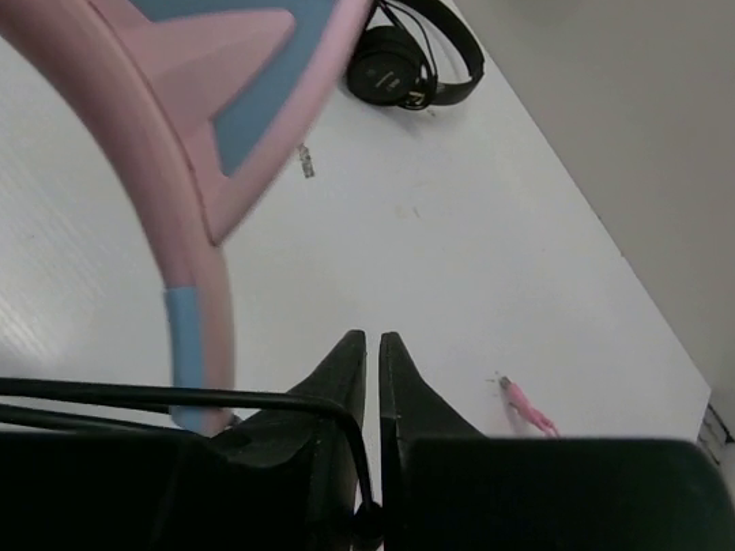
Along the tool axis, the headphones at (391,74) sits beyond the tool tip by thirty-five centimetres.
